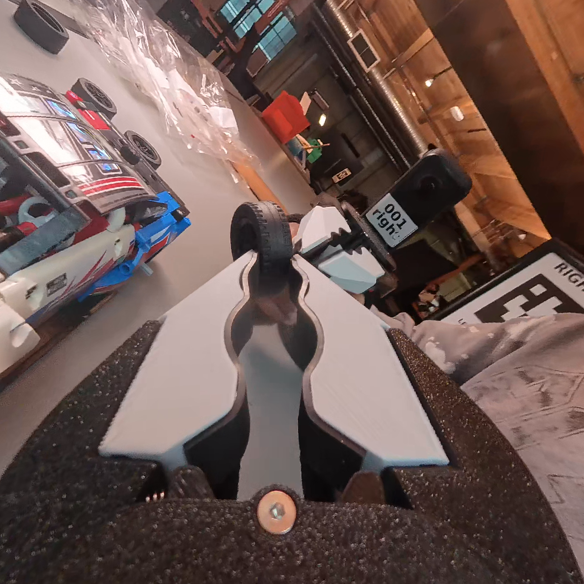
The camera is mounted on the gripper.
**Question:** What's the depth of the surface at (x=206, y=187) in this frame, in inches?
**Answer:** 20 inches, roughly.

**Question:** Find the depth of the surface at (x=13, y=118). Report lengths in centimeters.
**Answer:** It's roughly 13 centimeters from the lens.

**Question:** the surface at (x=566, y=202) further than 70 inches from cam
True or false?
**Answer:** true

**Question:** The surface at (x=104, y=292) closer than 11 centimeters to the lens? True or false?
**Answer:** false

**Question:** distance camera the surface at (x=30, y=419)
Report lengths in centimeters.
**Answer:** I'd estimate 14 centimeters.

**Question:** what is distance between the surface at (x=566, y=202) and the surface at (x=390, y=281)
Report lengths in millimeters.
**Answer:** Somewhere around 4895 millimeters.

